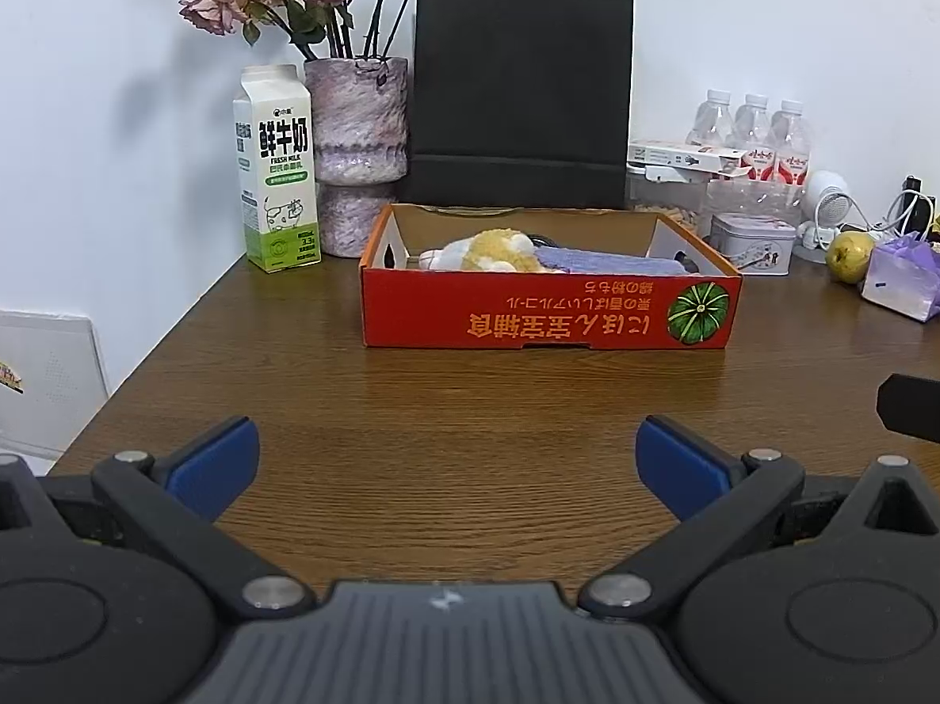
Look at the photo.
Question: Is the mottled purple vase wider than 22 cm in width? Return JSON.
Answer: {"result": false}

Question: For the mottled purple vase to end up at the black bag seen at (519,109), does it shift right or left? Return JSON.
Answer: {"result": "right"}

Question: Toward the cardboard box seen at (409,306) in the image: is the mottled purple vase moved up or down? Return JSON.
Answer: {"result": "down"}

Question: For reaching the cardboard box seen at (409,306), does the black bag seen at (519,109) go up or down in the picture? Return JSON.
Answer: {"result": "down"}

